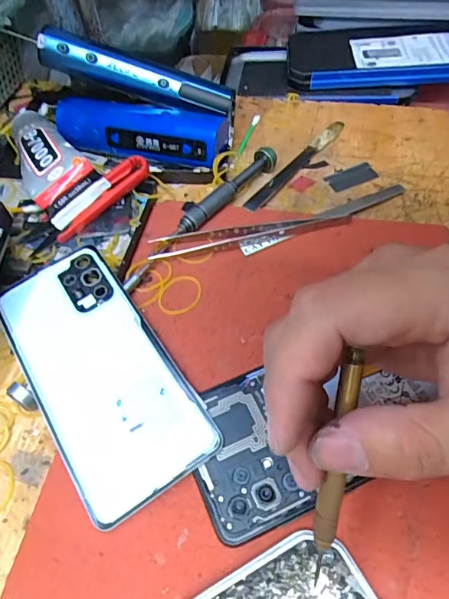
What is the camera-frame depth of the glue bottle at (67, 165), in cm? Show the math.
Opposite edges: (12, 120), (93, 203)
True size parallel to the image plane ≈ 8.2 cm
Apparent size = √((93 - 12)² + (203 - 120)²) = 116 px
Focal length ≈ 460 px
Depth = focal length × true size / apparent size = 460 × 8.2 / 116 = 32.5 cm
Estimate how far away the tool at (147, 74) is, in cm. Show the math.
Opposite edges: (36, 43), (233, 108)
True size parallel to the image plane ≈ 16.2 cm
Apparent size = √((233 - 36)² + (108 - 43)²) = 207 px
Depth = focal length × true size / apparent size = 460 × 16.2 / 207 = 36.0 cm
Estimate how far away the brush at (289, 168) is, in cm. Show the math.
Opposite edges: (249, 209), (342, 122)
True size parallel to the image plane ≈ 9.8 cm
Apparent size = √((342 - 249)² + (209 - 122)²) = 127 px
Depth = focal length × true size / apparent size = 460 × 9.8 / 127 = 35.5 cm
